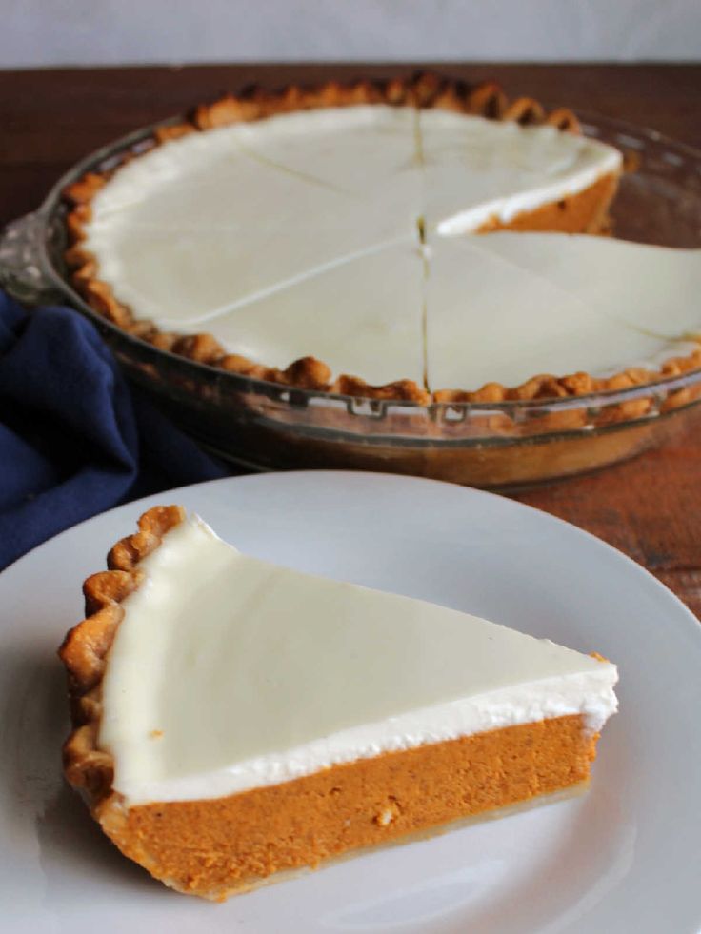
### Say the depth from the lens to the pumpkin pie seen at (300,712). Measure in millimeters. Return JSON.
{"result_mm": 391}

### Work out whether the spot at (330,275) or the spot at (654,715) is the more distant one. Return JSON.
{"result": "spot at (330,275)"}

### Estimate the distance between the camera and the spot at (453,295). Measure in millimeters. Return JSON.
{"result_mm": 508}

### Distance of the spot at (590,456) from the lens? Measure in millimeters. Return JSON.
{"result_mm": 479}

